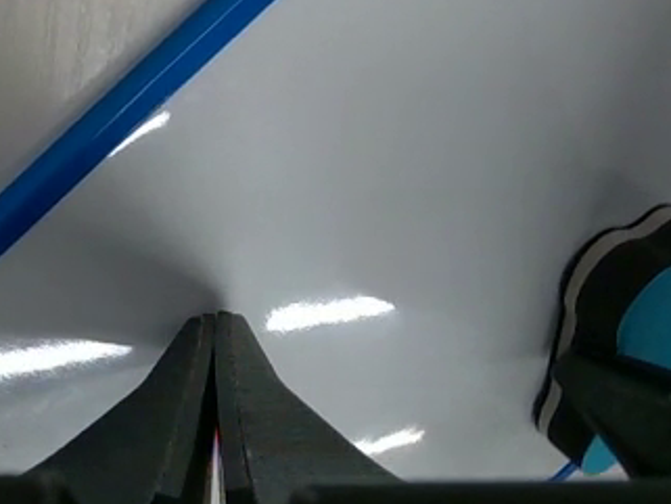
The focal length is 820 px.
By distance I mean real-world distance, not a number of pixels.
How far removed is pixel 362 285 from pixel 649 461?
0.296 ft

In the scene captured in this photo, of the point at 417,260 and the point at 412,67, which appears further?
the point at 417,260

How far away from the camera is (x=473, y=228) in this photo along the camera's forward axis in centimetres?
17.3

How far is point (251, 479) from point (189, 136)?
60 millimetres

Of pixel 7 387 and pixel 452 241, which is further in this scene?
pixel 452 241

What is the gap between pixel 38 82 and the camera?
0.340 feet

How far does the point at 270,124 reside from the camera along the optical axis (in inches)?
4.98

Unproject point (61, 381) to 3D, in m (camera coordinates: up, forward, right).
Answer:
(-0.022, 0.134, -0.046)

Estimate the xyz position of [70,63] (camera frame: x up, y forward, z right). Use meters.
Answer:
(0.025, 0.105, -0.035)

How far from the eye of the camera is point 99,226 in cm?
12.1

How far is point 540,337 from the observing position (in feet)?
0.70

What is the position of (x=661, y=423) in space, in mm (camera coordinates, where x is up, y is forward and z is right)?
(-38, 197, 73)

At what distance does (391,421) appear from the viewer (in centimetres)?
19.7

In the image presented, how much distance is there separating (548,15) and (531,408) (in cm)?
12.1

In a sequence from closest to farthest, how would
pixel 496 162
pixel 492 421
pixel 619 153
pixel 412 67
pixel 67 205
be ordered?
pixel 67 205 → pixel 412 67 → pixel 496 162 → pixel 619 153 → pixel 492 421

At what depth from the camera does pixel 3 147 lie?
4.18 inches

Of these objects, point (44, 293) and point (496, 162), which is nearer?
point (44, 293)

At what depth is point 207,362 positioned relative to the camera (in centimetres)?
11.6

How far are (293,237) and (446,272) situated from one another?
0.04 metres

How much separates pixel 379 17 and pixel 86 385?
3.05 inches

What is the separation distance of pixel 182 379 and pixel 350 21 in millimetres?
59

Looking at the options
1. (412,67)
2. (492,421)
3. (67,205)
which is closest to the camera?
(67,205)

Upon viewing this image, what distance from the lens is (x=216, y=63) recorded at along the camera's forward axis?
4.56 inches
